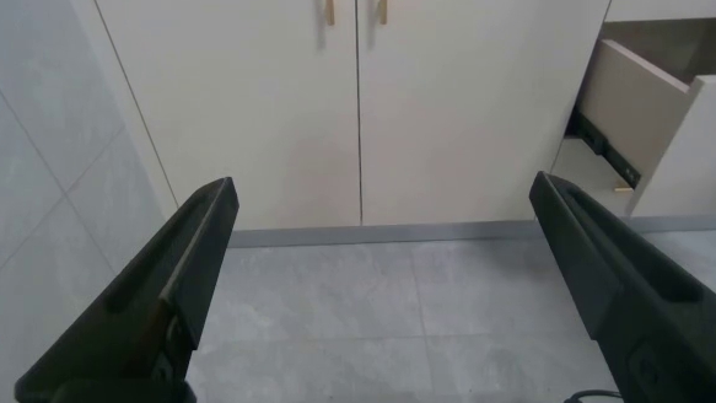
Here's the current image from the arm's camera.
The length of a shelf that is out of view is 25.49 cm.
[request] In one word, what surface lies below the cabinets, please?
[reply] Floor
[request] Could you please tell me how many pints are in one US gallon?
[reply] Eight pints
[request] How far is the point at x=701, y=127 to pixel x=549, y=380 (cm)?
[reply] 49.4 centimetres
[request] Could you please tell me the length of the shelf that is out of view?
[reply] The shelf is 25.49 cm long.
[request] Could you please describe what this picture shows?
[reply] Two dark gripper fingers reach in from the sides in front of pale cabinets with an open drawer on the right, above a grey tiled floor.
[request] camera to pixel x=226, y=122 distance pls
Answer in cm.
[reply] 72.9 centimetres
[request] How far apart, point to point, are pixel x=42, y=1 and pixel x=516, y=234 (cm)?
[reply] 102.9 centimetres
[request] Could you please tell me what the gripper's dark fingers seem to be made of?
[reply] Black plastic or rubber
